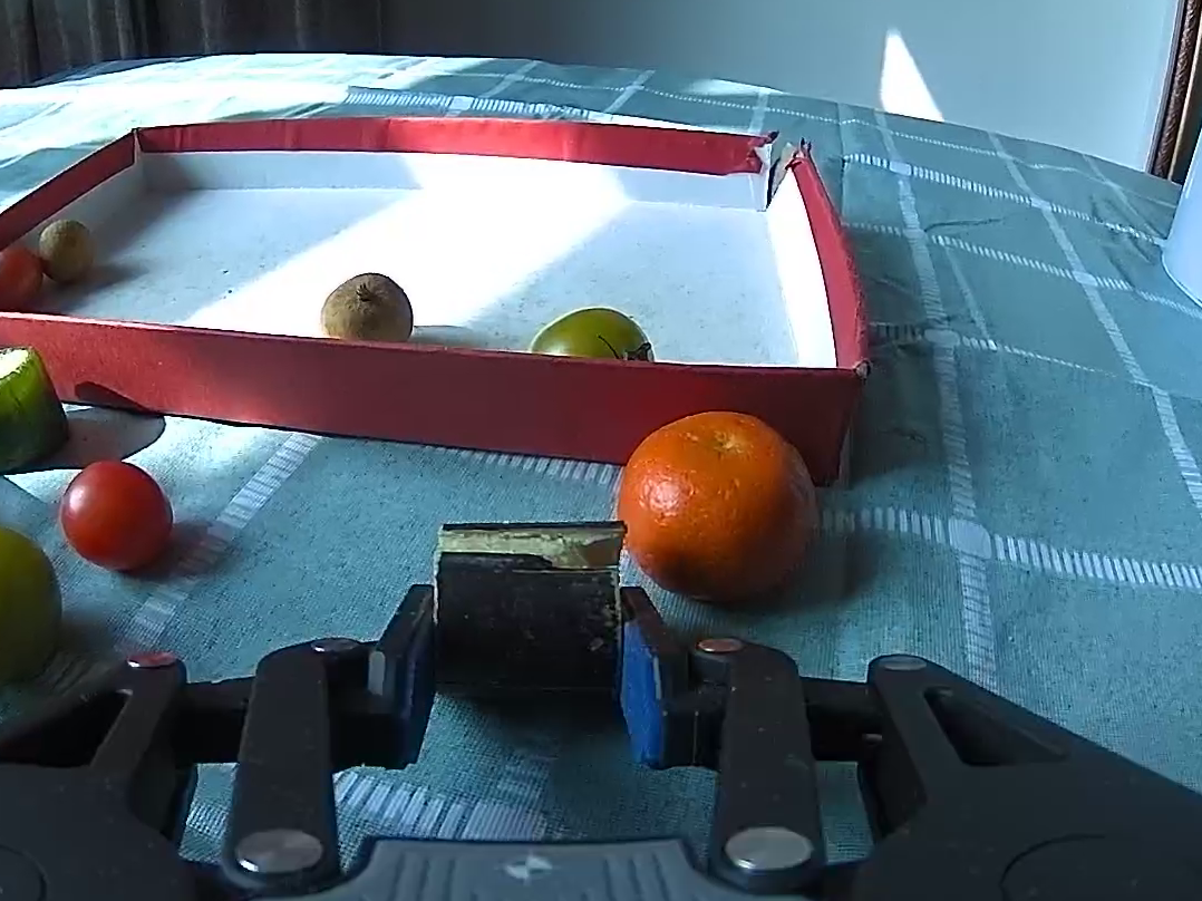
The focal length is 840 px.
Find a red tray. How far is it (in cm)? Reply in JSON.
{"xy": [228, 229], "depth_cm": 34.6}
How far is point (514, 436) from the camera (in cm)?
21.8
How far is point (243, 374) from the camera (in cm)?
22.0
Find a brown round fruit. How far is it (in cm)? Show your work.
Position in the image: (369, 310)
Edges: (322, 307), (410, 307)
Apparent span = 410 − 322 = 88 px
Real span ≈ 2.7 cm
Distance from the camera = focal length × real span / apparent span = 840 × 2.7 / 88 = 25.8 cm
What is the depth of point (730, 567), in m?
0.168
